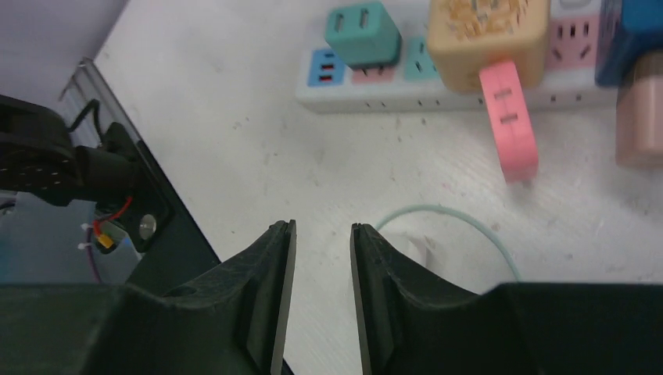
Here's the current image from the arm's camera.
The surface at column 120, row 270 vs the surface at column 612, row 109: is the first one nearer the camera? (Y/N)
N.
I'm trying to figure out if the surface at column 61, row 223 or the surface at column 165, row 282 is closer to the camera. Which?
The surface at column 165, row 282.
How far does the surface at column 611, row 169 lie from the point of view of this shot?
0.201 m.
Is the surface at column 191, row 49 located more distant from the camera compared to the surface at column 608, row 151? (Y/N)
Y.
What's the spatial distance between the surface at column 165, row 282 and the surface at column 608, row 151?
0.408 m.
